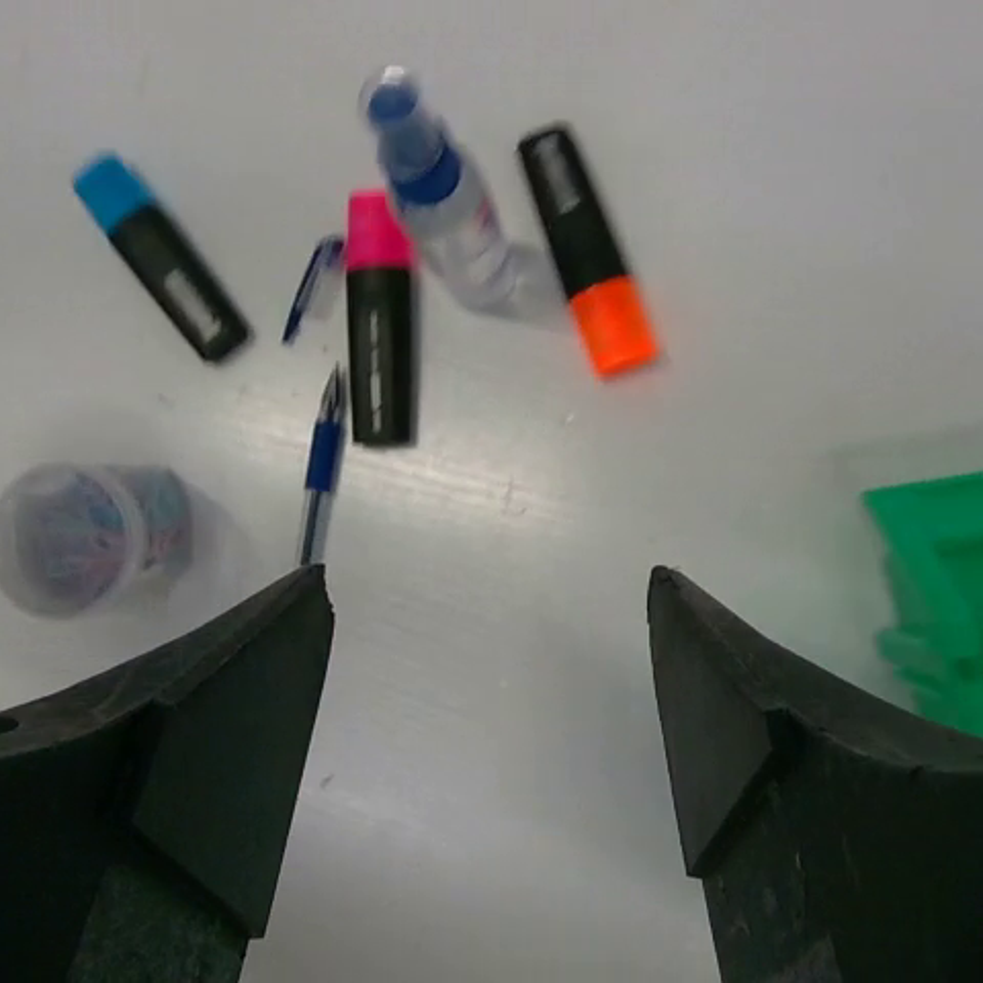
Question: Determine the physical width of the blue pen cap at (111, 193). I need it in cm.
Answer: 2.5

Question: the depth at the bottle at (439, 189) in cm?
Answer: 24.1

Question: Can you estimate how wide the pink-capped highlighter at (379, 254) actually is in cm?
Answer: 2.7

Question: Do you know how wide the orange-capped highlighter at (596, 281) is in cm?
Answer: 2.5

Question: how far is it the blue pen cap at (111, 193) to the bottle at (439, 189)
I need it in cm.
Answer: 19.1

